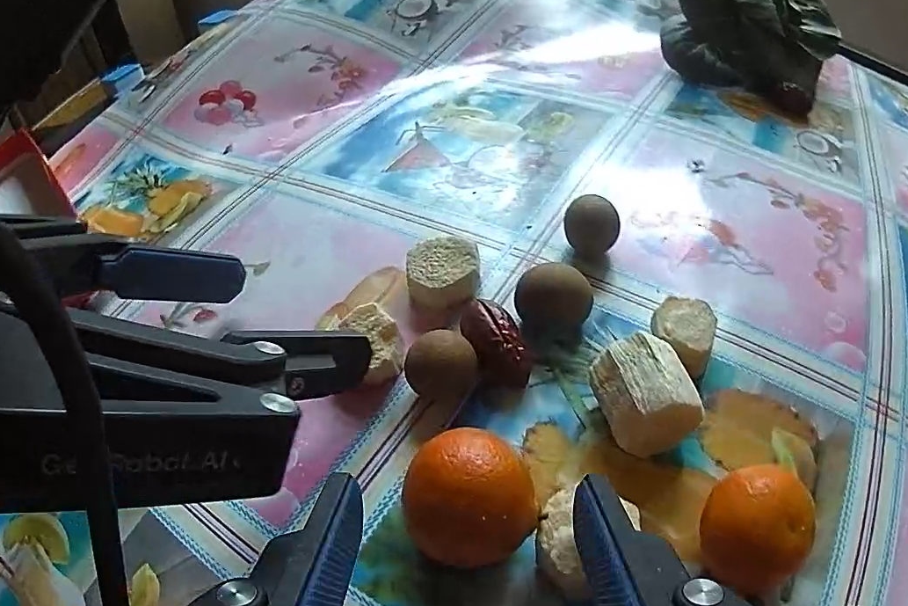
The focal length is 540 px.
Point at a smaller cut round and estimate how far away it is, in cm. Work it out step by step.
Position in the image: (443, 269)
Edge pixels: (406, 273), (479, 273)
Size in pixels = 479 - 406 = 73 px
Actual size ≈ 2.6 cm
Depth = focal length × actual size / size in pixels = 540 × 2.6 / 73 = 19.2 cm
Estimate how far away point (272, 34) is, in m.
0.34
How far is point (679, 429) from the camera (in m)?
0.14
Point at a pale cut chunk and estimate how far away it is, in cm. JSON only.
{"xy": [642, 388], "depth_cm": 14.2}
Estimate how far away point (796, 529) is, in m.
0.11
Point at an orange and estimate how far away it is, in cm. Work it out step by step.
Position in the image: (467, 491)
Edge pixels: (454, 428), (481, 565)
Size in pixels = √((481 - 454)² + (565 - 428)²) = 140 px
Actual size ≈ 3.4 cm
Depth = focal length × actual size / size in pixels = 540 × 3.4 / 140 = 13.1 cm
